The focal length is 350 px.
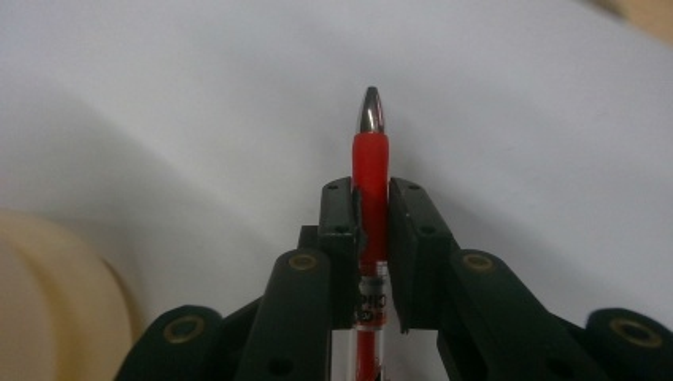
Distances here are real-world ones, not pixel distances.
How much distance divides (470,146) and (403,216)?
7.4cm

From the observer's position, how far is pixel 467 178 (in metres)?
0.139

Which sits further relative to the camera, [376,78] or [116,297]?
[376,78]

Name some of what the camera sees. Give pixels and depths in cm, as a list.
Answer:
- red pen (370, 150): 9.8 cm

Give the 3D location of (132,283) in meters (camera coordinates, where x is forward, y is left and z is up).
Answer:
(0.127, 0.075, -0.035)

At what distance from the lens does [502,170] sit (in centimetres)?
14.0

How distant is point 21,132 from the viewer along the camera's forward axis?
14.1cm

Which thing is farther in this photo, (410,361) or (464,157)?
(464,157)

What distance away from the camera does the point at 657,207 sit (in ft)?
0.453

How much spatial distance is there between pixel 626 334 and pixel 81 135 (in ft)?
0.590

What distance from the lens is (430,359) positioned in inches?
4.79

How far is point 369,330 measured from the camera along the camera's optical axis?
0.095 meters

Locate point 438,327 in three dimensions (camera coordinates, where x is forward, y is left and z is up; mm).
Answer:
(79, -24, -32)

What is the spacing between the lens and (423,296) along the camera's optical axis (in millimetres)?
77

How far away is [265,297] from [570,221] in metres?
0.129

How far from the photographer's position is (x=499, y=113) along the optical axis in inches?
5.77

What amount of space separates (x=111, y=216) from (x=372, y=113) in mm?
107
